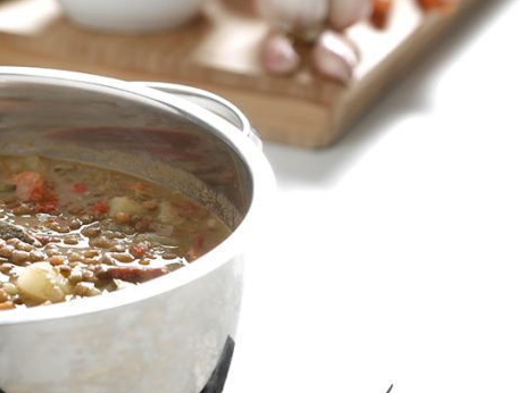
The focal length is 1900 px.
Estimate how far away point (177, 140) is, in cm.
75.0
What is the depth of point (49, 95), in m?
0.770
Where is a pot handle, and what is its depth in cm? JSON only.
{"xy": [209, 105], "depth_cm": 79.0}
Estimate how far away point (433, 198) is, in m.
0.986
